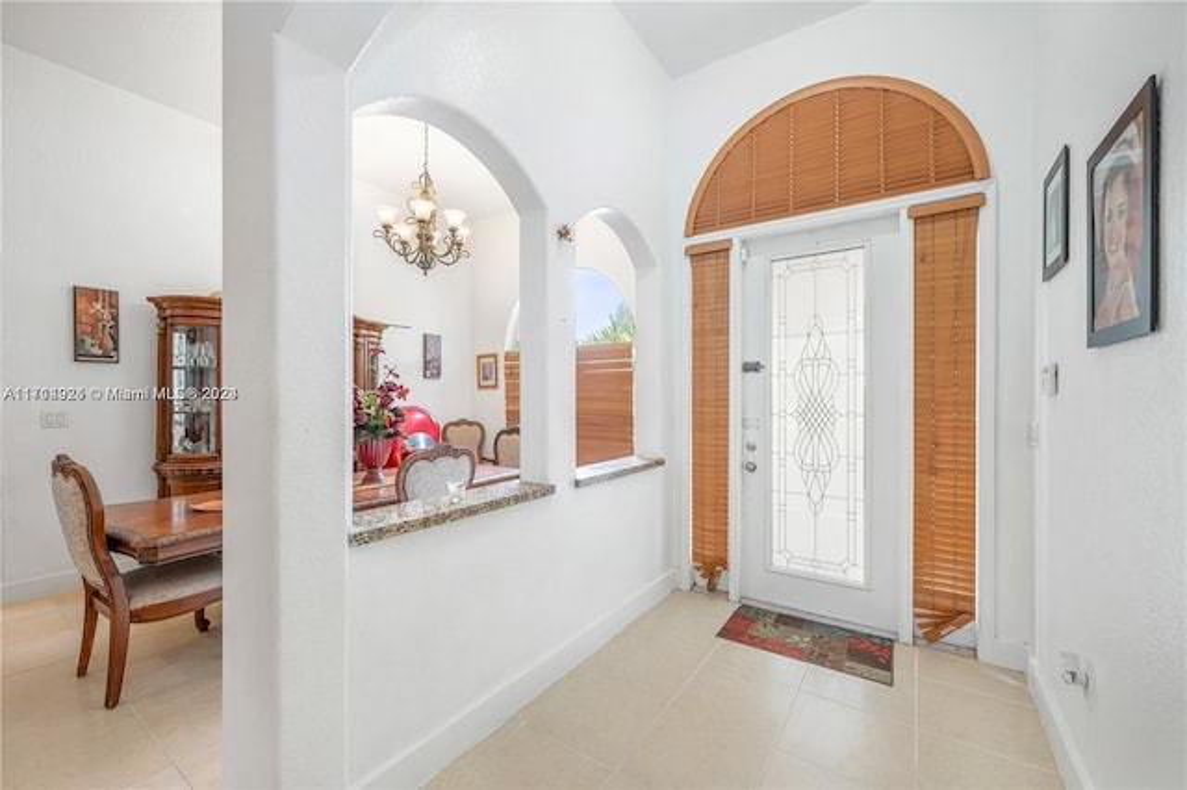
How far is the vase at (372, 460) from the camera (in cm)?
302.7
